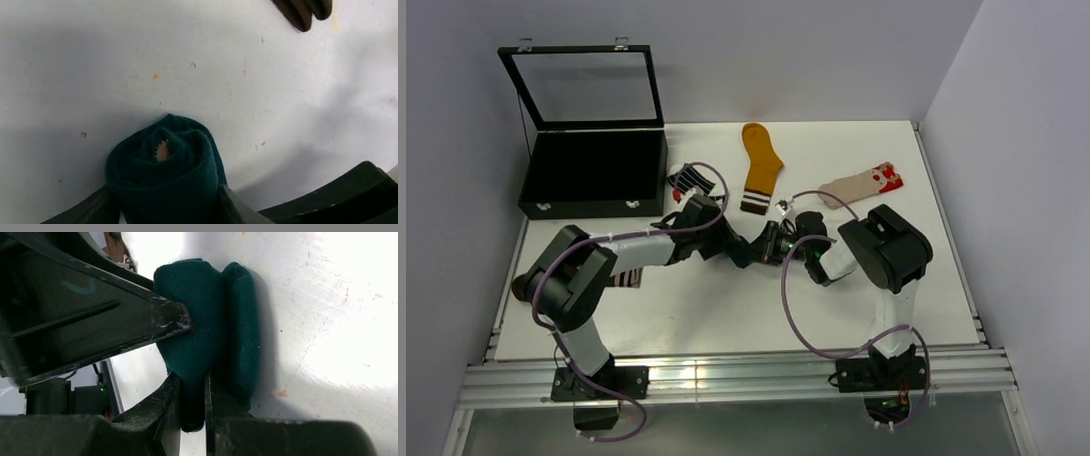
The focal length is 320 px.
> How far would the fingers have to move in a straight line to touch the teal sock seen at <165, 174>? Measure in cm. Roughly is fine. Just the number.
2
